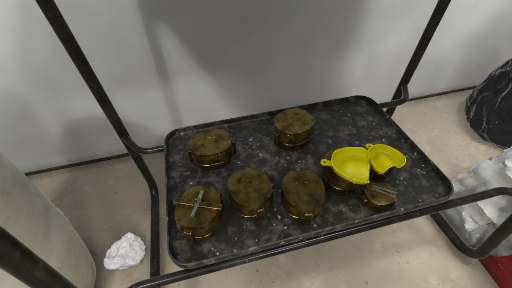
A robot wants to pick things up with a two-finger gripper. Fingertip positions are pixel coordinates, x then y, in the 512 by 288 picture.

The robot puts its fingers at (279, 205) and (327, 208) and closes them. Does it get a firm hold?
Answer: Yes

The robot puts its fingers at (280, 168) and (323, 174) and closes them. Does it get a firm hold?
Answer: No

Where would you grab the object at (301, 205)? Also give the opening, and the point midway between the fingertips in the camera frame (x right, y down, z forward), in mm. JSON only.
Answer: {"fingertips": [[279, 199], [326, 206]], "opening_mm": 90, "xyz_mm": [89, 112, 538]}

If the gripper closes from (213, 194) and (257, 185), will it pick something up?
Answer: No

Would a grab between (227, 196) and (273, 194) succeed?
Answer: Yes

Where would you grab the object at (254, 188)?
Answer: [[227, 198], [273, 194]]

